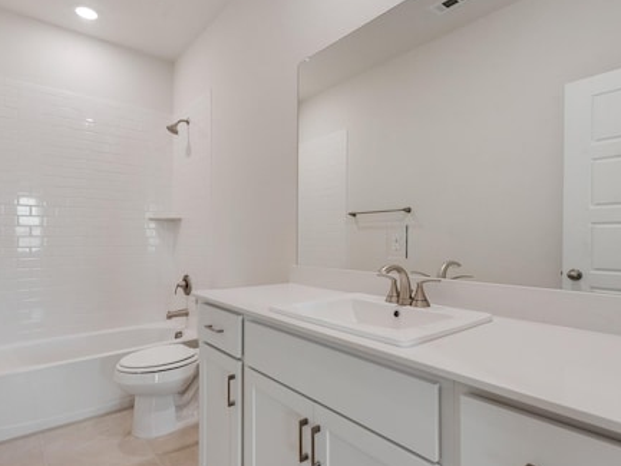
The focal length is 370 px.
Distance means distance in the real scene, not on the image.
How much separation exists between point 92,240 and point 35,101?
108 cm

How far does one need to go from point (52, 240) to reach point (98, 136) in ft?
2.90

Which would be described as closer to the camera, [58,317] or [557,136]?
[557,136]

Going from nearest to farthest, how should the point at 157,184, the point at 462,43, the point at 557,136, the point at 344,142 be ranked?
1. the point at 557,136
2. the point at 462,43
3. the point at 344,142
4. the point at 157,184

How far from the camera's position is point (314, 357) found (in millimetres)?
991

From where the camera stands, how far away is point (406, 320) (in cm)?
123

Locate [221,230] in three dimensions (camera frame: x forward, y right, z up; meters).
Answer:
(2.44, -0.61, 0.02)

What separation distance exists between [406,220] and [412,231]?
0.05m

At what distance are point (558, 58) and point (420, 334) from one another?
33.9 inches

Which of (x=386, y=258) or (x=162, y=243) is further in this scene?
(x=162, y=243)

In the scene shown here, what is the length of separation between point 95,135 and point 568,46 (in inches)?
117

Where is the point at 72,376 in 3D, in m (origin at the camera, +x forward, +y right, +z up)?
(2.14, -1.49, -0.90)

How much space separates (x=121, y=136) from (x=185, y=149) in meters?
0.55

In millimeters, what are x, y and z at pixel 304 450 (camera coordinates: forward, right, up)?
(1010, -21, -612)

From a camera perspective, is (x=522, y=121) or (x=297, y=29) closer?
(x=522, y=121)

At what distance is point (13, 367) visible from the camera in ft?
7.17

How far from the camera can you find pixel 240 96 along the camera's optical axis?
227cm

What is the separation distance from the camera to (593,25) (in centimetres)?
102

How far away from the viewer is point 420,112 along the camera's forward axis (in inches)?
55.0

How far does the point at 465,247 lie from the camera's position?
1251 mm

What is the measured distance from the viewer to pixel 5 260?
237 centimetres

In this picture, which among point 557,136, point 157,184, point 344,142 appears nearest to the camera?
point 557,136

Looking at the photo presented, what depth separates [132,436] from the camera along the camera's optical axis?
2.01 meters
